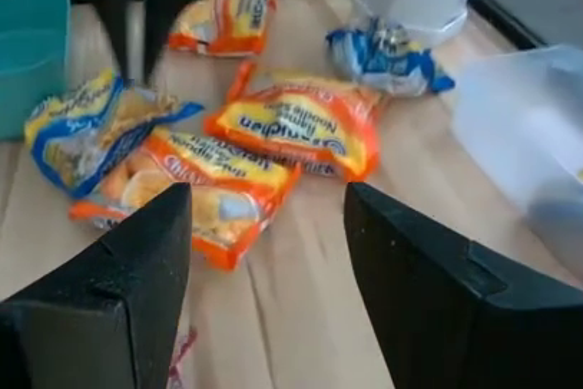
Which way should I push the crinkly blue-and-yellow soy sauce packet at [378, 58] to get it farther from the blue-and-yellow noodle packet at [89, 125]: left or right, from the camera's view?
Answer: right
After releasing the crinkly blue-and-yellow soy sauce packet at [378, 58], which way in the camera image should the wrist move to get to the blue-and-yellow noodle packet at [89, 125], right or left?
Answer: left
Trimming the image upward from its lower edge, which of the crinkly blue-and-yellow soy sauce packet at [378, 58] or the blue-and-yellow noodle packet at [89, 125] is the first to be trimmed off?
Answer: the blue-and-yellow noodle packet
